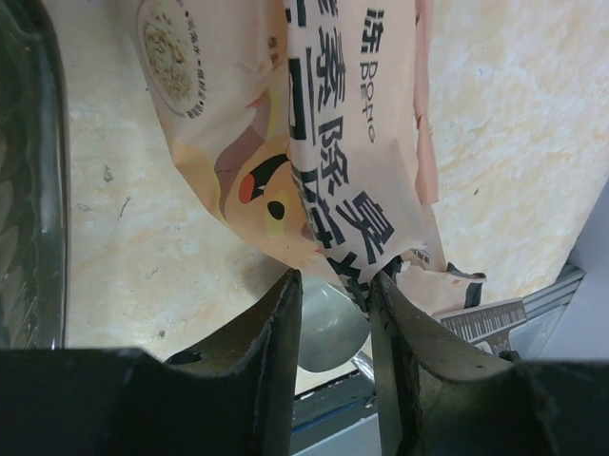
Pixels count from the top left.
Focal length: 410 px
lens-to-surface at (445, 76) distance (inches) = 12.5
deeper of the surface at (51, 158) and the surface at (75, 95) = surface at (75, 95)
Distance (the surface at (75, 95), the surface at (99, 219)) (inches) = 3.0
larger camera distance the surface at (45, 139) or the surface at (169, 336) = surface at (169, 336)
